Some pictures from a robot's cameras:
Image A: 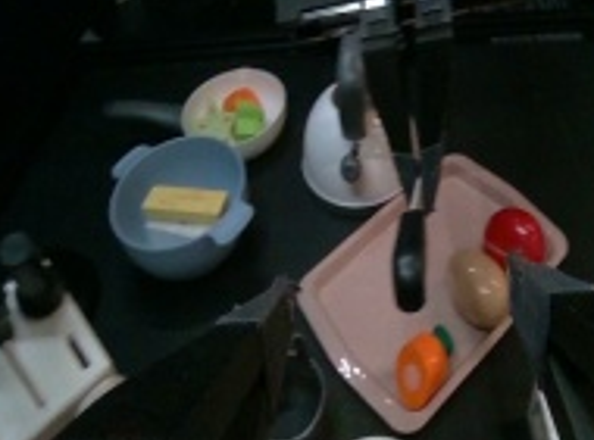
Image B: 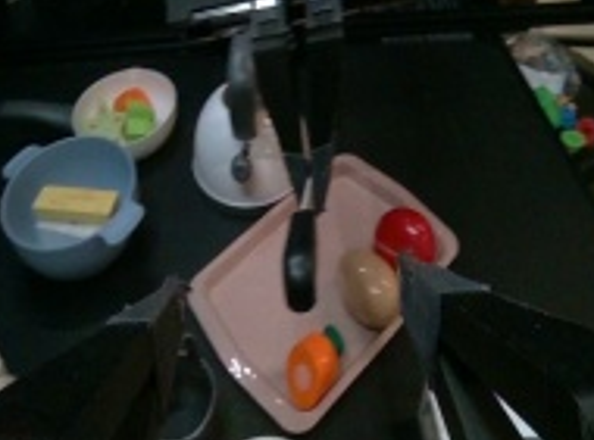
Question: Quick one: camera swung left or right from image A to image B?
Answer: right

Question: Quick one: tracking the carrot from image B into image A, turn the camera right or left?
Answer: right

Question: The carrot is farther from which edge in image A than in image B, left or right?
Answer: left

